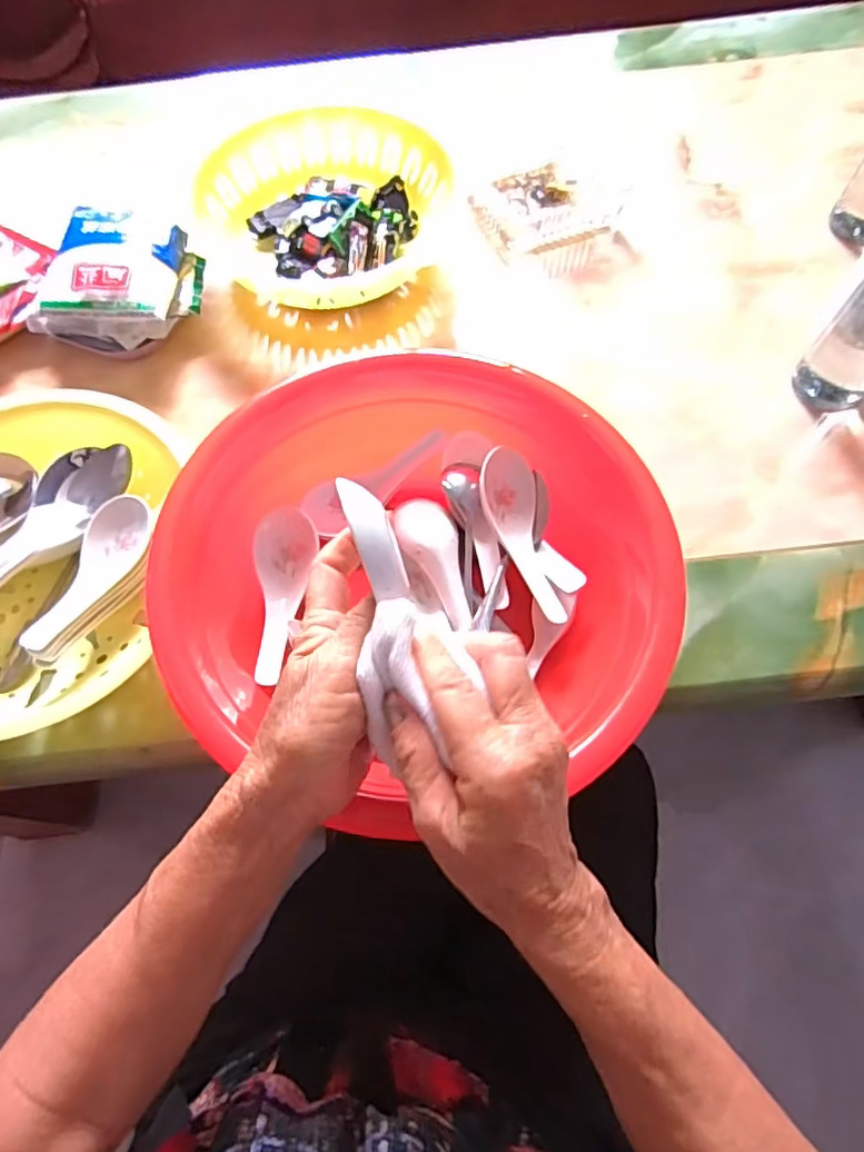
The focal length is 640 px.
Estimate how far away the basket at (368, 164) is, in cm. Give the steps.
Edge pixels: (192, 202), (452, 202)
Actual size parallel to the image plane ~ 24.0 cm
Size in the image = 452 - 192 = 260 px
Distance from the camera = focal length * actual size / size in the image = 640 * 24.0 / 260 = 59.1 cm
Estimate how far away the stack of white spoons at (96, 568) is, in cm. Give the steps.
Edge pixels: (141, 498), (41, 664)
Actual size parallel to the image plane ~ 13.1 cm
Size in the image = sqrt((141 - 41)**2 + (664 - 498)**2) = 194 px
Distance from the camera = focal length * actual size / size in the image = 640 * 13.1 / 194 = 43.2 cm
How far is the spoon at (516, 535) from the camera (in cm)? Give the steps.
Edge pixels: (507, 447), (547, 618)
Actual size parallel to the image plane ~ 11.7 cm
Size in the image = sqrt((547 - 507)**2 + (618 - 447)**2) = 176 px
Distance from the camera = focal length * actual size / size in the image = 640 * 11.7 / 176 = 42.5 cm
